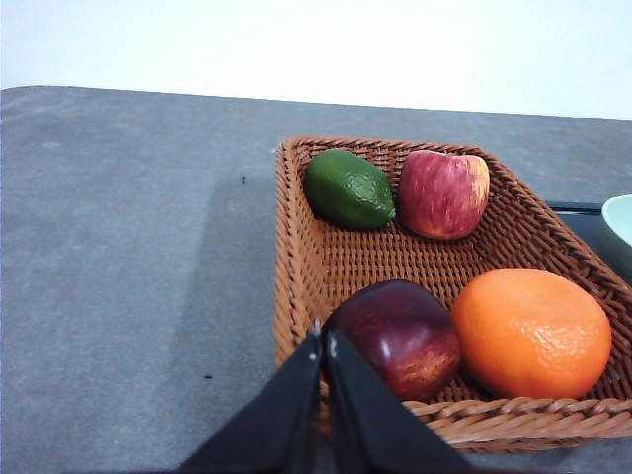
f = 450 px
Q1. How broad is the green fruit? Use centimetres.
A1. 5.6

Q2. Tell me the width of the apple at (444, 188) in the real world. Use centimetres.
A2. 6.7

Q3. Please report the distance between the lens and the green fruit. Use centimetres.
A3. 35.0

